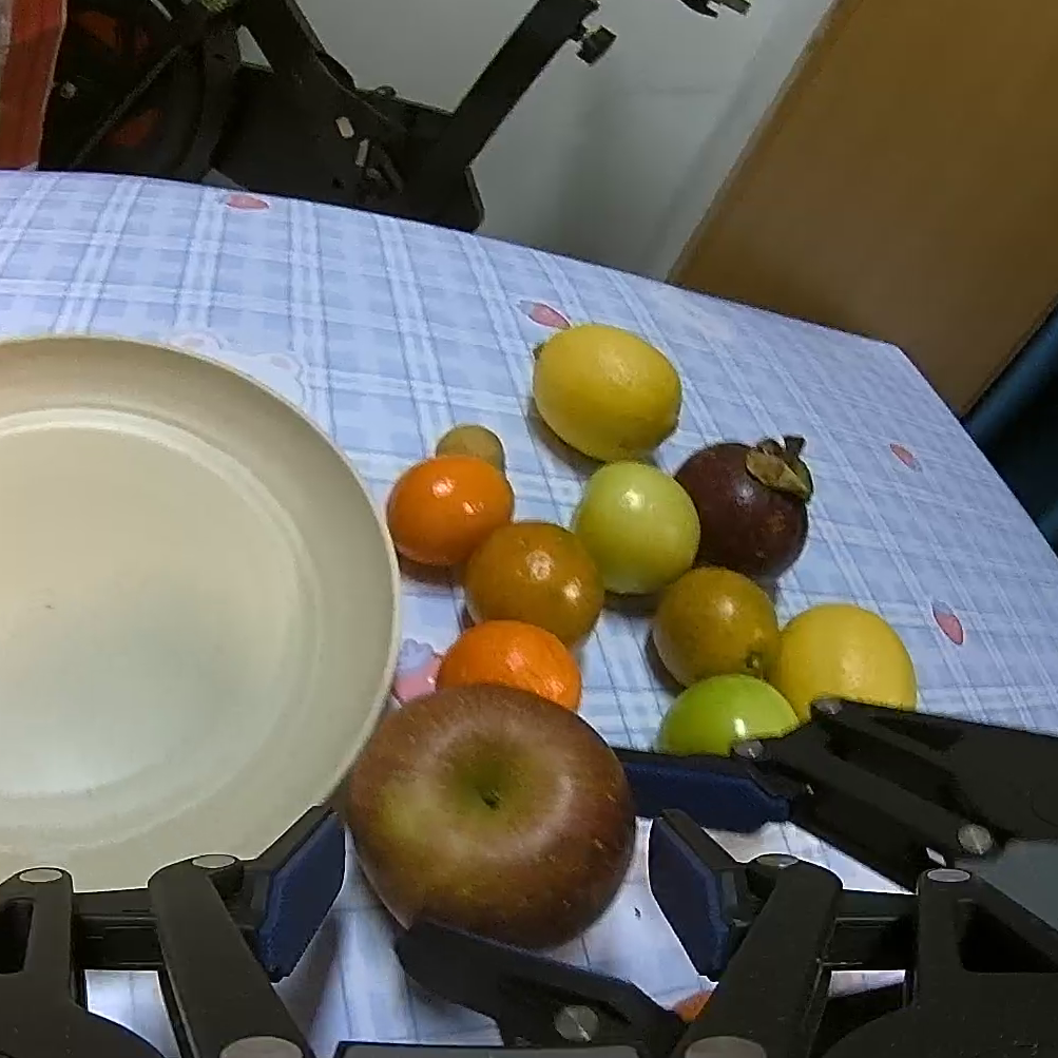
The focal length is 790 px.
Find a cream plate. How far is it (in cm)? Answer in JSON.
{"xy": [71, 603], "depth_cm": 20.2}
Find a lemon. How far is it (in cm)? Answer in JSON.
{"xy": [603, 389], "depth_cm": 29.3}
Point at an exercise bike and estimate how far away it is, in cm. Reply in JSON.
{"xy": [158, 89], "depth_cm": 82.3}
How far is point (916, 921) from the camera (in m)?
0.082
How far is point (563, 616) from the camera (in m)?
0.226
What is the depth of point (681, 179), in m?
1.073
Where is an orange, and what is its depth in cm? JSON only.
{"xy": [521, 655], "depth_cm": 20.4}
